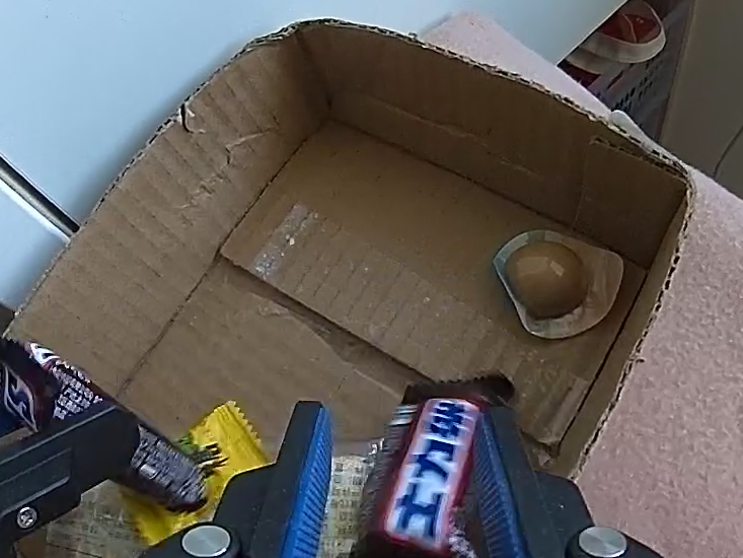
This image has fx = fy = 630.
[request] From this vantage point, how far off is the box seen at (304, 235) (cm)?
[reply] Along the camera's viewing axis, the box seen at (304, 235) is 24.8 cm out.
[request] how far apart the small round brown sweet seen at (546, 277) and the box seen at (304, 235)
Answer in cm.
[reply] The real-world distance between the small round brown sweet seen at (546, 277) and the box seen at (304, 235) is approximately 9.7 cm.
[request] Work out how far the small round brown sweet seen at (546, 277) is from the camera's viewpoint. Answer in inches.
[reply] In camera coordinates, the small round brown sweet seen at (546, 277) has a depth of 8.1 in.
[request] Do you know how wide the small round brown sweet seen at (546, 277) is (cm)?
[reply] The width across the small round brown sweet seen at (546, 277) works out to 2.6 cm.
